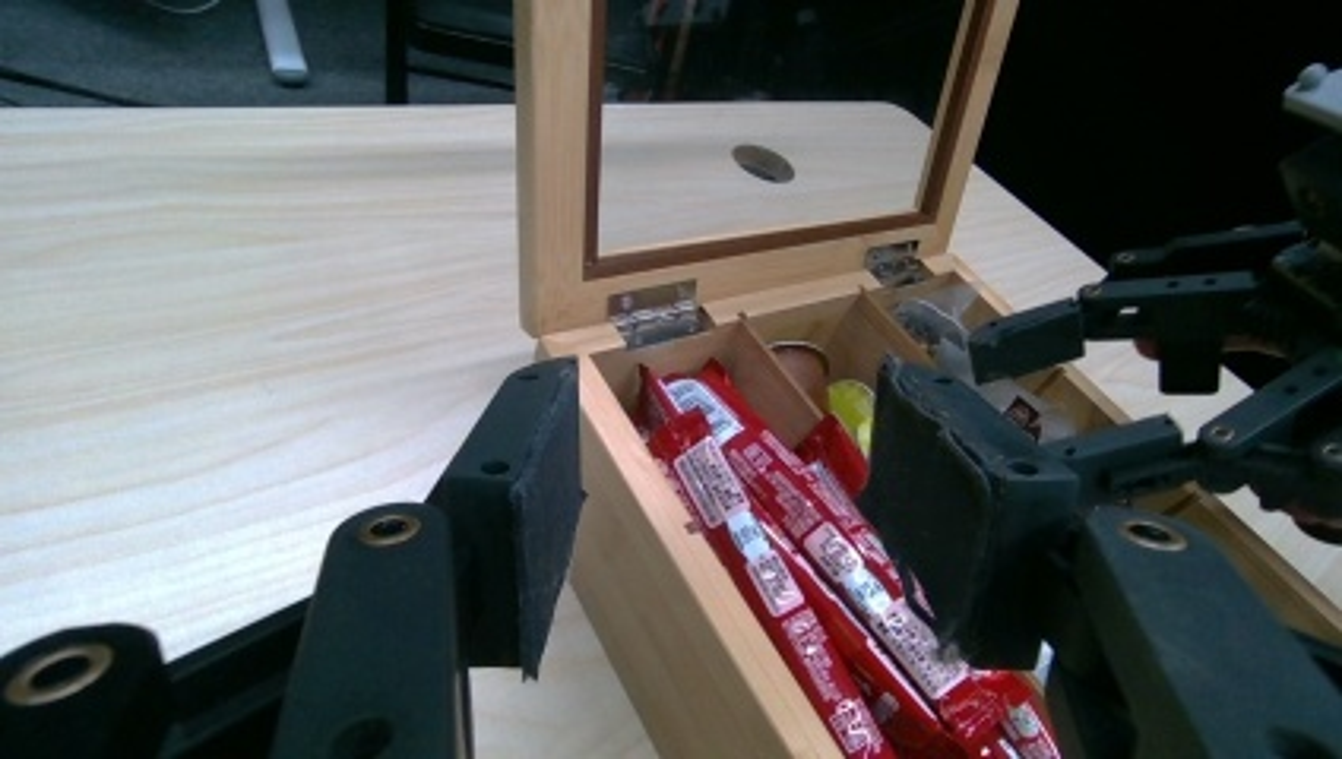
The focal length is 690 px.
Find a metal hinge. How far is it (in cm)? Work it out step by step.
Position in the image: (653, 314)
Opposite edges: (649, 287), (660, 340)
Apparent size = sqrt((660 - 649)**2 + (340 - 287)**2) = 54 px
Actual size ~ 1.9 cm
Distance from the camera = focal length * actual size / apparent size = 690 * 1.9 / 54 = 24.3 cm
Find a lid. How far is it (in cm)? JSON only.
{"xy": [739, 197], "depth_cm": 26.3}
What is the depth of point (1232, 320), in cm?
22.3
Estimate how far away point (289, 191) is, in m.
0.341
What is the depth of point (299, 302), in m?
0.297
